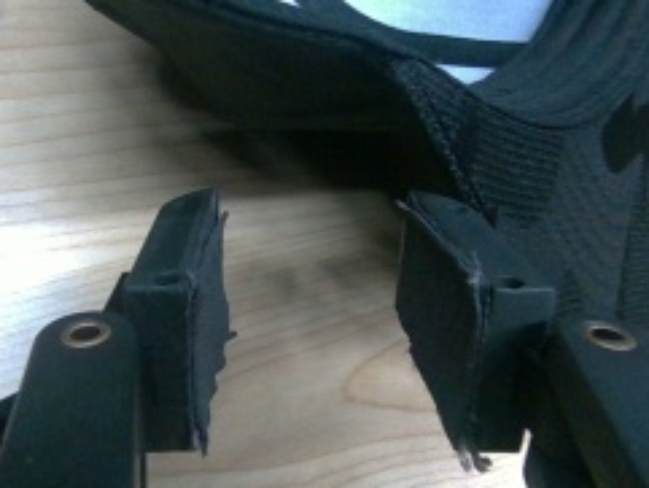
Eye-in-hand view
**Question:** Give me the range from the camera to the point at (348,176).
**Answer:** About 17.9 cm.

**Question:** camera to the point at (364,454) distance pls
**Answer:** About 13.7 cm.

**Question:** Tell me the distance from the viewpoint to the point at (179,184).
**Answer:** About 16.1 cm.

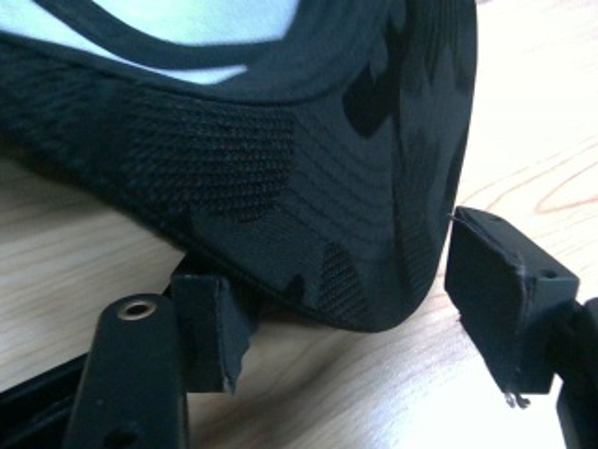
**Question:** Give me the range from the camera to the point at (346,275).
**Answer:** About 10.4 cm.

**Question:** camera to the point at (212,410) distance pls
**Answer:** About 10.6 cm.

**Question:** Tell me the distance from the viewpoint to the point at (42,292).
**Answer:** About 11.3 cm.

